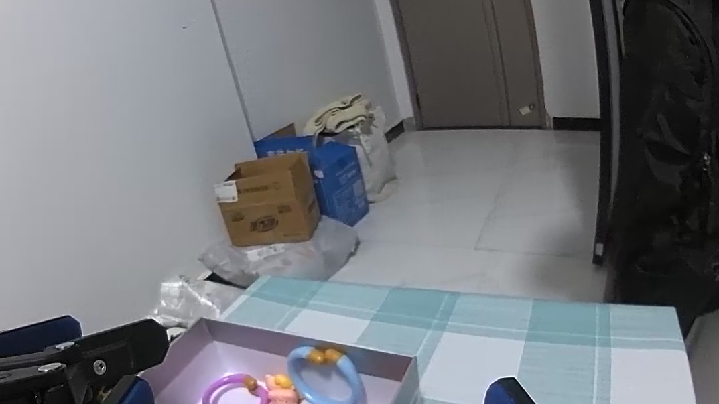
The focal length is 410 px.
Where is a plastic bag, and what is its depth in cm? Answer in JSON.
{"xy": [319, 257], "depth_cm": 120.3}
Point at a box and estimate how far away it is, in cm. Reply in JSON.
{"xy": [211, 351], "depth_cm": 33.4}
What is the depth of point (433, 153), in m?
2.059
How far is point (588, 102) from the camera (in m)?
1.859
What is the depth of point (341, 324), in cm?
38.1
